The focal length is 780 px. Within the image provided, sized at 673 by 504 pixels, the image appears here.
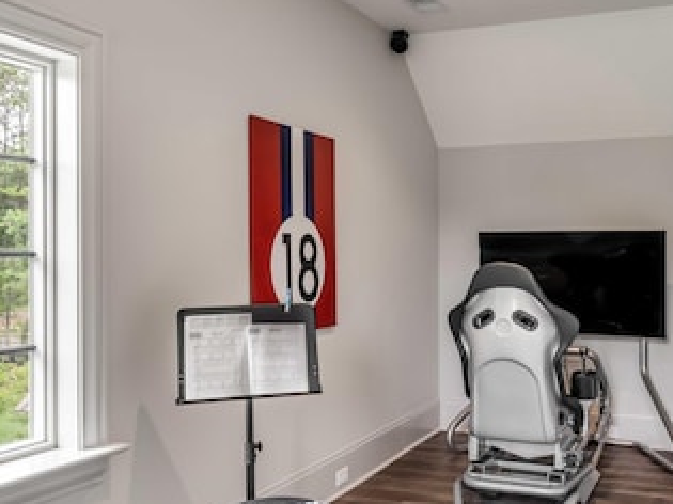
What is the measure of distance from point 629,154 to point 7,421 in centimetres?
402

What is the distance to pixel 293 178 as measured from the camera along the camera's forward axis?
379 cm

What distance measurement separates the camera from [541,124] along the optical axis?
515 centimetres

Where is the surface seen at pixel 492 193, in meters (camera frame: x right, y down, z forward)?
(1.12, -0.42, 5.45)

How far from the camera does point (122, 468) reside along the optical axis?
2836 mm

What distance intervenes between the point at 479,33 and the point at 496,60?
8.6 inches

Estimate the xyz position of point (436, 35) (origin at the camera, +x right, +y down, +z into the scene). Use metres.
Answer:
(0.65, -1.39, 4.90)

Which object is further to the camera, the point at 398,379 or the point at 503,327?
the point at 398,379

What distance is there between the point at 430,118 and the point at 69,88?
3195mm

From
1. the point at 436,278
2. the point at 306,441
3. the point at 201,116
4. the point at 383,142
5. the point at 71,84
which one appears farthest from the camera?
the point at 436,278

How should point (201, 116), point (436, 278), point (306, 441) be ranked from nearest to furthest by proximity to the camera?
point (201, 116)
point (306, 441)
point (436, 278)

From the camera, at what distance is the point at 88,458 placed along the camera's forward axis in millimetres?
2612

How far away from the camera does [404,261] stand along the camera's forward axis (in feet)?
16.5

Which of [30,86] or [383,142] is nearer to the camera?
[30,86]

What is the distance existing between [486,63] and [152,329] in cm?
295

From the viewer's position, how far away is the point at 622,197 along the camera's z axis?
5.03 metres

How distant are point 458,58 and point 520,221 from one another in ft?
4.00

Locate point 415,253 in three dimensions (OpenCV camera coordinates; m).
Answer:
(0.54, 0.01, 5.22)

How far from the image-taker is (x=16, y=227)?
2.63m

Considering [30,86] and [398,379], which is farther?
[398,379]

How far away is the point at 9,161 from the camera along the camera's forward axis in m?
2.57

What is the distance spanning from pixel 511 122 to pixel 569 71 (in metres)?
0.60

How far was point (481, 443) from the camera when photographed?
12.7 feet
